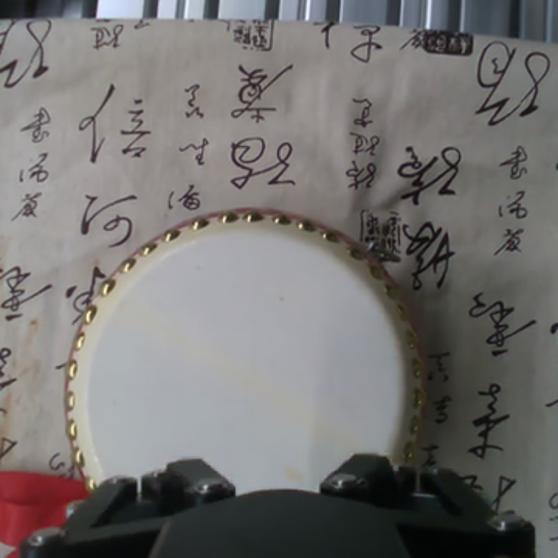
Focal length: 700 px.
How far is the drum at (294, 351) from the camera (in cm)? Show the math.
Actual size ≈ 15.3 cm
Opposite edges: (72, 351), (417, 351)
Size in the image = 417 − 72 = 345 px
Depth = focal length × actual size / size in the image = 700 × 15.3 / 345 = 31.0 cm
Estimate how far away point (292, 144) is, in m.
0.423
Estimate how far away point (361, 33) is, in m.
0.423
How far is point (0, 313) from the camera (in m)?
0.418
